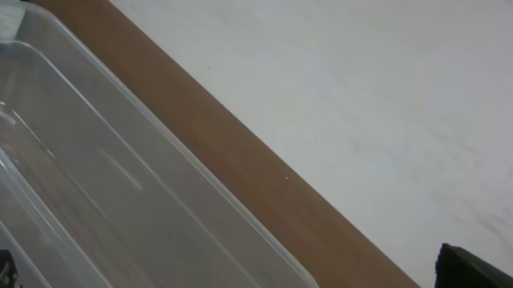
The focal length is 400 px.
Distance from the jaw tips to the container at column 45, row 171 along the approach axis?
Answer: 21.7 cm
Need the left-right offset of the container at column 45, row 171 wrt the fingertips.
Answer: Left by 14.2 cm
